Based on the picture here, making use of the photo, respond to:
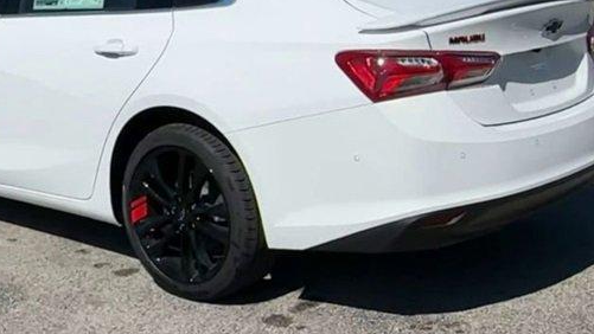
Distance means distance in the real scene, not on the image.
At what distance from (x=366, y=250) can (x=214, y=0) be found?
116 centimetres

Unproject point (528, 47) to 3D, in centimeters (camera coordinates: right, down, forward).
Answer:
(88, -46, 405)

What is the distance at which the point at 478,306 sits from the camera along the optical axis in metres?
4.21

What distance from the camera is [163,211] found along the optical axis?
13.9 ft

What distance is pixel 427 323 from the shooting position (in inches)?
159

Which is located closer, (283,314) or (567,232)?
(283,314)

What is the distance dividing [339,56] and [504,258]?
5.07 feet

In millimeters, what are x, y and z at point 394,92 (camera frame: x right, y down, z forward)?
(337, -260, 3652)

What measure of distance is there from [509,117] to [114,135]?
159 cm

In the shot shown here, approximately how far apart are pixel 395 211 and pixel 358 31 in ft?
2.13

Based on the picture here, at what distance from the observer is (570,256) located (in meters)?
4.79

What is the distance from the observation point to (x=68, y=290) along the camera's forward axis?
14.4ft

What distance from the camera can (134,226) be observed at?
434 centimetres

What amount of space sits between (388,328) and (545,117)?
1012 millimetres

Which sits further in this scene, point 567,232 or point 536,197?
point 567,232

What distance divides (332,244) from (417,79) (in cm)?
68

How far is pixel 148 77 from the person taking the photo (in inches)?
162

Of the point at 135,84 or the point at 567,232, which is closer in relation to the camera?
the point at 135,84

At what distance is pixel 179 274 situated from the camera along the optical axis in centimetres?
423

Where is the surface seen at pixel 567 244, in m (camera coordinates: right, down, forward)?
(1.24, 0.35, 4.95)

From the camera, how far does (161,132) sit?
4122 mm
